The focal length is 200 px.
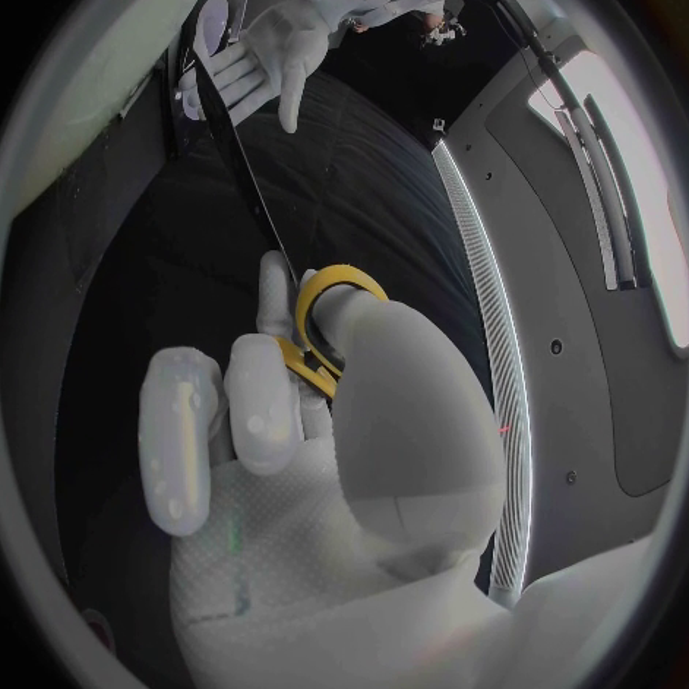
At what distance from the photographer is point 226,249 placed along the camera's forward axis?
0.471 metres

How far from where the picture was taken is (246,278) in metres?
0.488

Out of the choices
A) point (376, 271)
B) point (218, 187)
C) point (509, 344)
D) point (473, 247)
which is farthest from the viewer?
point (473, 247)

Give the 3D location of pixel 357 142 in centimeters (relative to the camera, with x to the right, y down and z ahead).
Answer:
(9.2, -104.5, 101.8)

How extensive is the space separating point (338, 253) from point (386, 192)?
0.600 meters

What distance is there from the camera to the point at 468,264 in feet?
4.613

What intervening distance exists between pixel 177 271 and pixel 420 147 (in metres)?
2.537

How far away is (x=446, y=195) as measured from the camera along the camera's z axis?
5.385ft

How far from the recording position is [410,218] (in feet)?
3.467

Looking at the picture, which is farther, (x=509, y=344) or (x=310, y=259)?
(x=509, y=344)

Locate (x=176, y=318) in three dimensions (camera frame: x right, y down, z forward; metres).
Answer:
(-0.404, -0.050, 0.368)

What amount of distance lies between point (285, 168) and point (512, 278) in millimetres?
1516

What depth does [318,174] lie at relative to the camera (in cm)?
74.8

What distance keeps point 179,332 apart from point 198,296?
0.089 meters

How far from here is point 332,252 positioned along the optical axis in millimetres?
683

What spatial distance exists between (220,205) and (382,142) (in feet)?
4.452

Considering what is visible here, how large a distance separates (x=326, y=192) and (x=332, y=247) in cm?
24.7

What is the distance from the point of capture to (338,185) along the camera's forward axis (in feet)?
2.616

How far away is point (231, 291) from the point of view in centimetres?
45.9

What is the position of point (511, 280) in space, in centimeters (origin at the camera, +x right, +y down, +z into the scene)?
(119.7, -36.5, 109.2)

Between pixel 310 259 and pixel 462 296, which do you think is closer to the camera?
pixel 310 259

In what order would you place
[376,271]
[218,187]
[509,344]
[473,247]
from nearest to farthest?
[218,187], [376,271], [509,344], [473,247]

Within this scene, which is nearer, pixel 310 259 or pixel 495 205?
pixel 310 259
